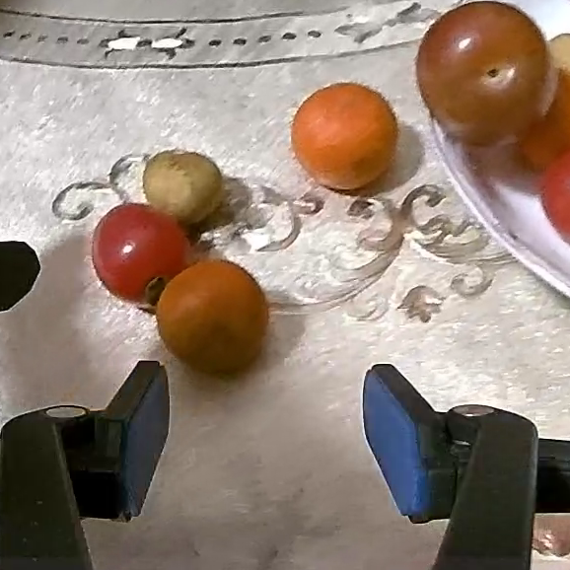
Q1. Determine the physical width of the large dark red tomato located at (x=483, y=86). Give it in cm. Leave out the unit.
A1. 3.9

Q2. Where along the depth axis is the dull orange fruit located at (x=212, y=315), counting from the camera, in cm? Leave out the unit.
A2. 19.4

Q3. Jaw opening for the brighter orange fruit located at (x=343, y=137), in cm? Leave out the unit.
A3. 3.5

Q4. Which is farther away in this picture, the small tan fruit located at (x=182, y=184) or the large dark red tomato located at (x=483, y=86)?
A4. small tan fruit

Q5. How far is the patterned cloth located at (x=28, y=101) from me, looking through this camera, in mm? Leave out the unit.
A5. 292

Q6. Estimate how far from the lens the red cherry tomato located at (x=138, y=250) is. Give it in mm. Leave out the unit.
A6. 210

